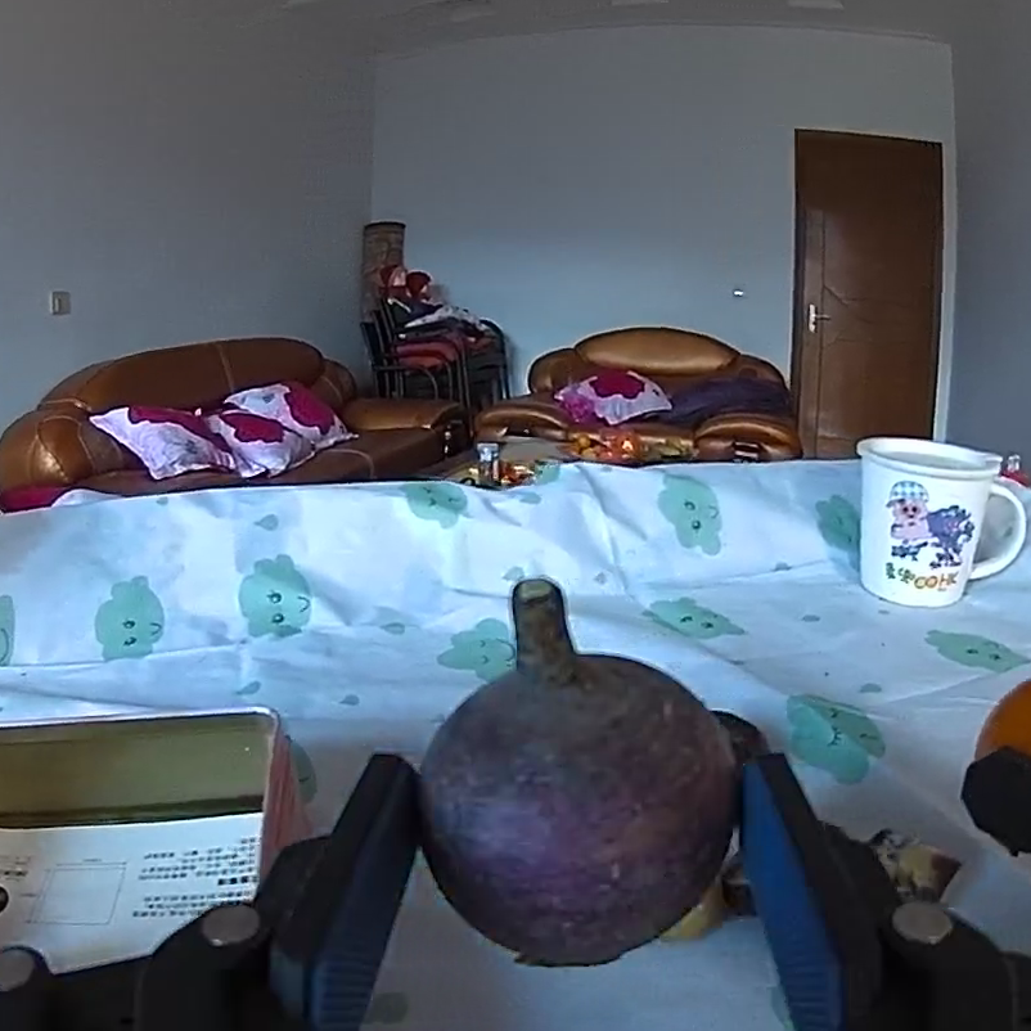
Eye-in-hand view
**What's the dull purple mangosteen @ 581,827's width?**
~4.5 centimetres

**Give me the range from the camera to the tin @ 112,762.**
~24.7 centimetres

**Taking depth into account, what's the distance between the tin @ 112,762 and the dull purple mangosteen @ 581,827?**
~22.9 centimetres

